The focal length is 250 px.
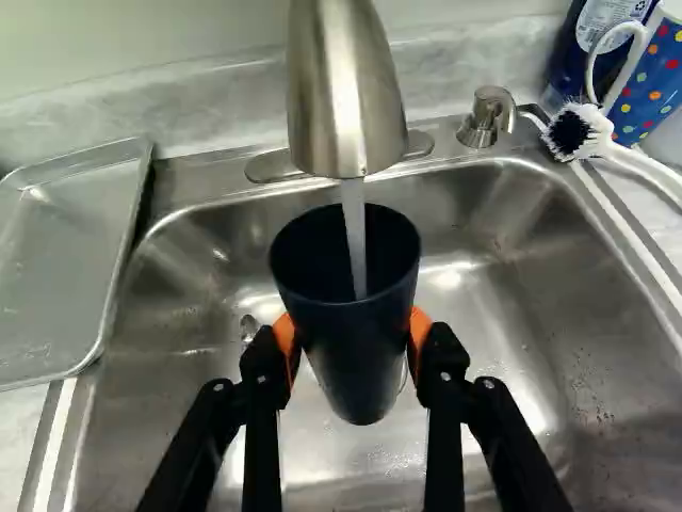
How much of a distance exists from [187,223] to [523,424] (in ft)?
1.278

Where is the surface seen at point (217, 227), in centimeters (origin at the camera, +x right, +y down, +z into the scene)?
(-18.6, -5.3, 35.4)

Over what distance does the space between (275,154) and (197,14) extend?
6.50 inches

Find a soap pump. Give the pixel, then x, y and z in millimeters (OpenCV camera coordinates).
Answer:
[487, 114], at (174, -193, 322)

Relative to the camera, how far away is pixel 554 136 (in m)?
0.319

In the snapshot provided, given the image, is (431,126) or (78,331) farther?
(431,126)

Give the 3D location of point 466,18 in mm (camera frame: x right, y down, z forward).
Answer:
(151, -324, 325)

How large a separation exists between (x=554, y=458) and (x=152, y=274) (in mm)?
570

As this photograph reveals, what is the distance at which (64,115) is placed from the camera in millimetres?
318

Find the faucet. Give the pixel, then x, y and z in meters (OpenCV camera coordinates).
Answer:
(344,96), at (-0.002, -0.064, 0.096)

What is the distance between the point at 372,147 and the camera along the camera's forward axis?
0.330ft

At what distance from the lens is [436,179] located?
0.350 meters

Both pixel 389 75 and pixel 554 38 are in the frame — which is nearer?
pixel 389 75

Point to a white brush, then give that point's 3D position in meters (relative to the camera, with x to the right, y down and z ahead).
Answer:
(581, 132), at (0.267, -0.155, 0.289)

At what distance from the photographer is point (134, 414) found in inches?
9.92

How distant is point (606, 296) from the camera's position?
0.916 ft

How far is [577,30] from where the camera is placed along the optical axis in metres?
0.299

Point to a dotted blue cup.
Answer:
(649, 80)

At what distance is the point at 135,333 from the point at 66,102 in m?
0.313

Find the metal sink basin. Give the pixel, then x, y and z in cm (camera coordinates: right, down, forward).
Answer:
[513, 310], at (26.7, 7.4, 41.8)

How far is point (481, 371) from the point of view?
40.4 centimetres

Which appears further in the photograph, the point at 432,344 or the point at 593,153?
the point at 593,153
